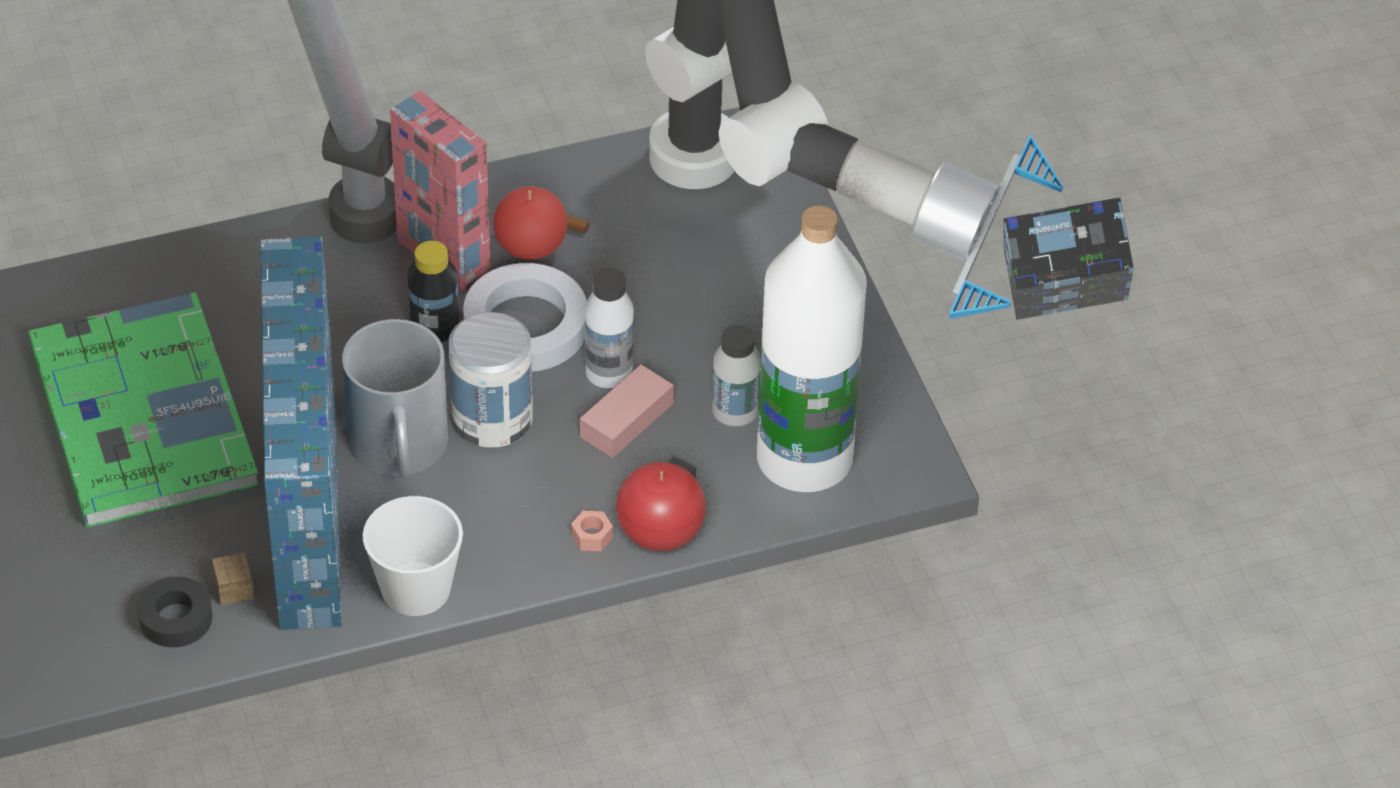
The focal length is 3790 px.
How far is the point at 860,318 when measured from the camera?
3.296 m

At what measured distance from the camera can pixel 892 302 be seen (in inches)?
177.87

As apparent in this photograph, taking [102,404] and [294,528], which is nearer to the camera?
[294,528]

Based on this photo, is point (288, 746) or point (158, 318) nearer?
point (158, 318)

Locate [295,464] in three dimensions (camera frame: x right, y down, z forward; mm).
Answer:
(-338, 59, 3174)

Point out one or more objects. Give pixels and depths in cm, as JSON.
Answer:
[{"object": "block", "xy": [626, 411], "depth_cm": 345.7}]

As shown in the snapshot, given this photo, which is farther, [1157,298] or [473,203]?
[1157,298]

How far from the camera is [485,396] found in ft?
11.162

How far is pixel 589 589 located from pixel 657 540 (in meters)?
0.075

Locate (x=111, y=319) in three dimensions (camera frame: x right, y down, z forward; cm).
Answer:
(-54.8, -6.9, 353.2)

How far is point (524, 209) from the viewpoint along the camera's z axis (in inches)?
140.67

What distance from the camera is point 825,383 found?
10.906 feet

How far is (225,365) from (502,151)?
1.200m

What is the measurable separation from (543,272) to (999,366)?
1.015 meters

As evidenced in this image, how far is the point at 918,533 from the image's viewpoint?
428.4 cm

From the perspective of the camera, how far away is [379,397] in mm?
3357

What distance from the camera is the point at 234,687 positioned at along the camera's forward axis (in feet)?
10.788

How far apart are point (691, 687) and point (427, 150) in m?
0.881
